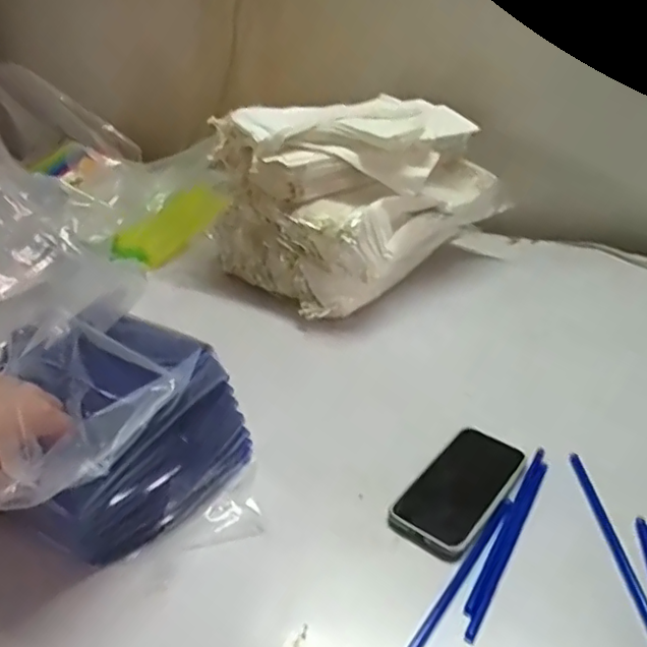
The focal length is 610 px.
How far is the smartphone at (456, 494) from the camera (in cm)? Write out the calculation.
Edge pixels: (496, 438), (417, 542)
True span across the view ≈ 12.8 cm
Apparent span = √((496 − 417)² + (542 − 438)²) = 131 px
Distance = focal length × true span ÷ apparent span = 610 × 12.8 ÷ 131 = 59.6 cm
